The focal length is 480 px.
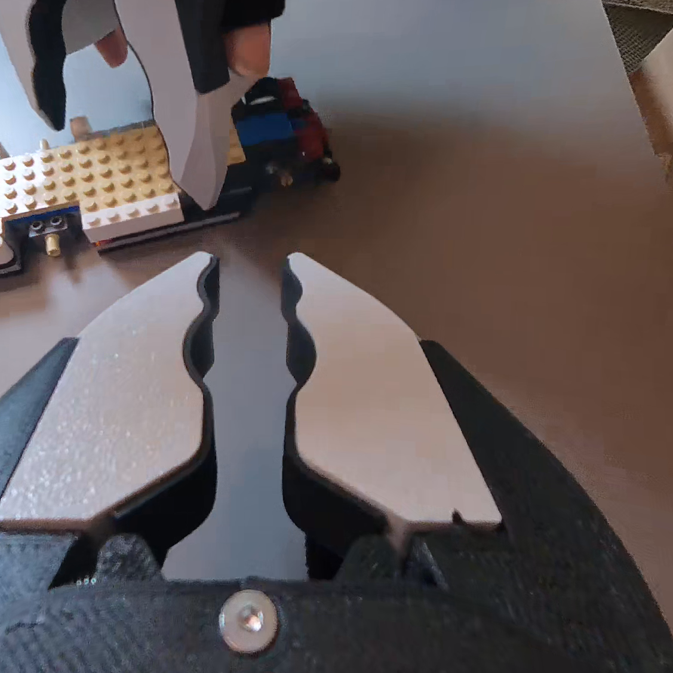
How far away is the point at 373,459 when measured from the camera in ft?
0.25

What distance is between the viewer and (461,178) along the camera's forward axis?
23.0cm

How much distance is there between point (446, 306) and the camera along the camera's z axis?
205mm

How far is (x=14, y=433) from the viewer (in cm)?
6.8

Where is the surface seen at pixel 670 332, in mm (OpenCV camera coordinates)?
(123, -4, 212)

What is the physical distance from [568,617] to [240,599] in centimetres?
3.7

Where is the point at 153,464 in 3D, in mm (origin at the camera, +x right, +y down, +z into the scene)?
(-27, 18, 68)

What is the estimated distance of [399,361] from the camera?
95mm

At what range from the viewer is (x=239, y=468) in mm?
171

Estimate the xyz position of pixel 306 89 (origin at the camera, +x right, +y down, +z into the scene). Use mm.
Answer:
(-18, -131, 241)

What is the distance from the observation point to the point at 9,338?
0.17 metres

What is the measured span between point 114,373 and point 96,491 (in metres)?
0.02

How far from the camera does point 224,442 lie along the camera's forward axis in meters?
0.17

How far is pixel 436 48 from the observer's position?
0.26m
